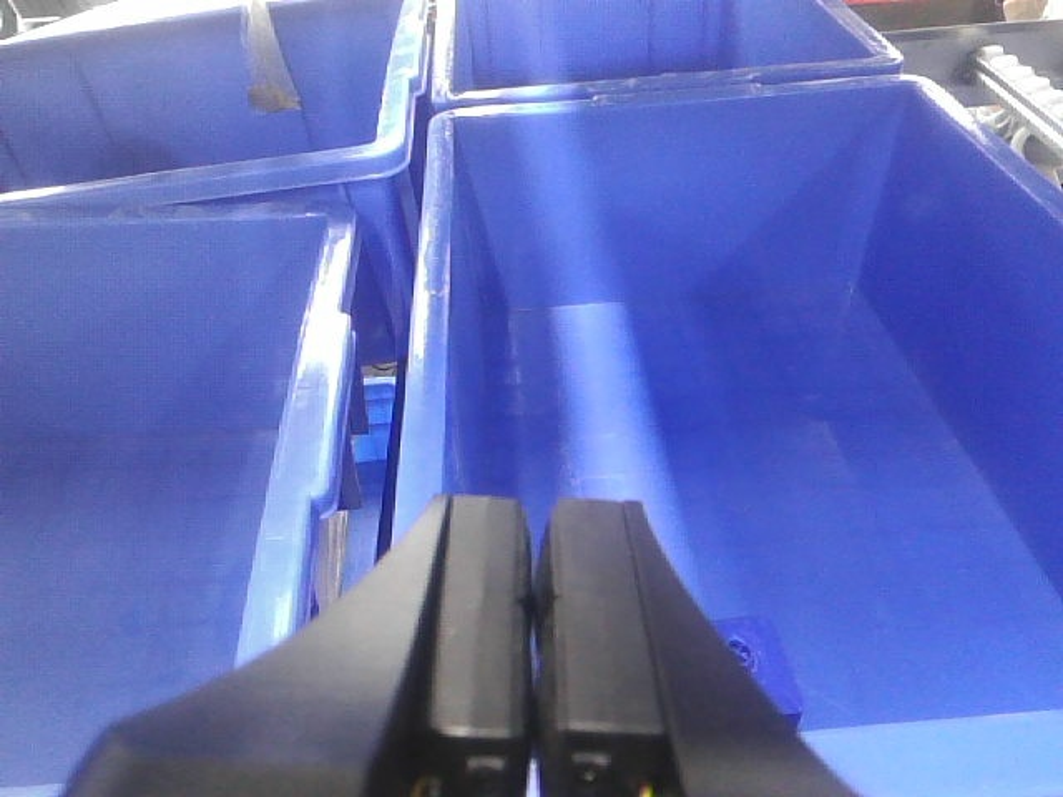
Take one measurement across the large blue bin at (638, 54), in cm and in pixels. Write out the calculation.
True size ≈ 34.9 cm
Edge pixels: (435, 54), (899, 54)
Apparent size = 899 - 435 = 464 px
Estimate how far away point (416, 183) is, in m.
0.517
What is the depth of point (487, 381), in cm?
60.3
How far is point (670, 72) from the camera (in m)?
0.962
